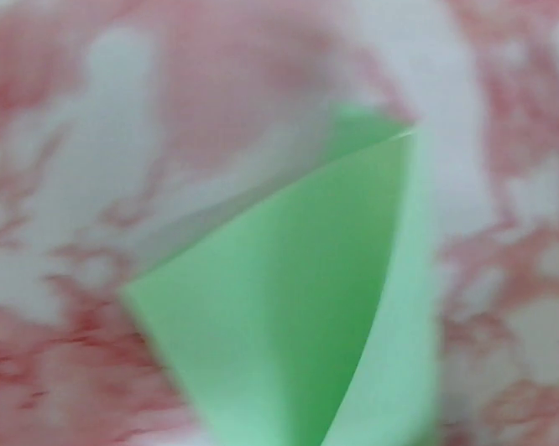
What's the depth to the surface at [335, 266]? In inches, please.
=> 5.1 inches
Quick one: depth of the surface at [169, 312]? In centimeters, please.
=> 11.3 centimeters
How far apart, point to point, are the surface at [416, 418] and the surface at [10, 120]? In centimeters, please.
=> 12.0 centimeters
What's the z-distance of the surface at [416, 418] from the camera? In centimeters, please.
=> 14.0 centimeters
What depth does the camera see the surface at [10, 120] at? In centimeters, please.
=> 9.5 centimeters
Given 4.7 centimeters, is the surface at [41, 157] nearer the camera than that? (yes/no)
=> no
